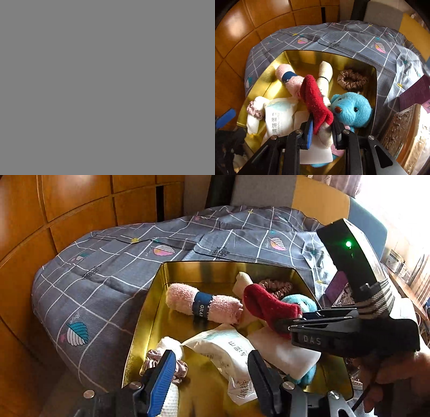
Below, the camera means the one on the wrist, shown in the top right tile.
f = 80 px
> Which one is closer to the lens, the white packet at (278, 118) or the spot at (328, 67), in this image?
the white packet at (278, 118)
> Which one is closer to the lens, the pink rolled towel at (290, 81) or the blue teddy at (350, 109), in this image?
the blue teddy
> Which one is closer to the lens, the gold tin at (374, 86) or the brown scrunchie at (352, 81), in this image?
the gold tin
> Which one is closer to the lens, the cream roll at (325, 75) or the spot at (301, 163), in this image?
the spot at (301, 163)
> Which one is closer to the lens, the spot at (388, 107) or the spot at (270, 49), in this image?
the spot at (388, 107)
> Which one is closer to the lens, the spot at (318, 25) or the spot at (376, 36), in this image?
the spot at (376, 36)
